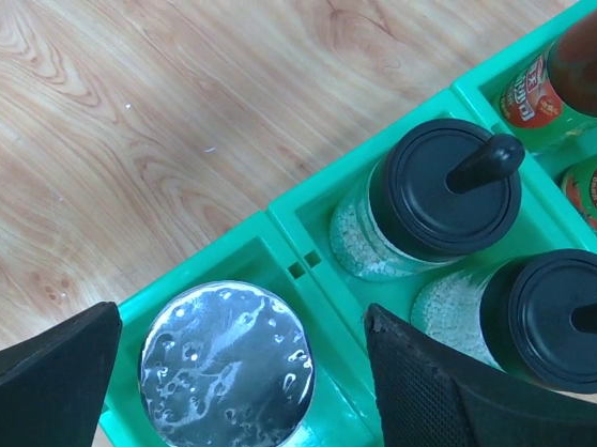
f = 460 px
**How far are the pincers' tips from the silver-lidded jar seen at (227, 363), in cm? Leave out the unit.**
1.6

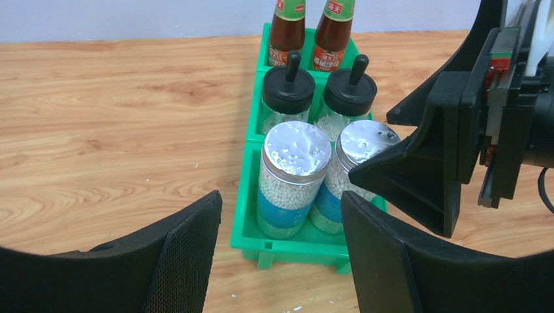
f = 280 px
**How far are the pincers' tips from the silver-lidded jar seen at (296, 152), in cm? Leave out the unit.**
8.1

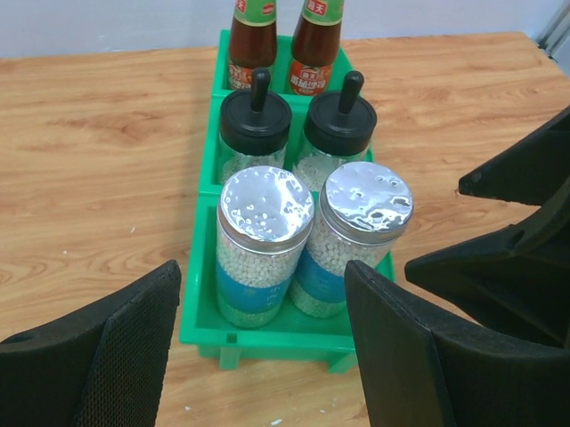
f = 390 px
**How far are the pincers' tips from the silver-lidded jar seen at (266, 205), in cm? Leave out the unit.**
8.0

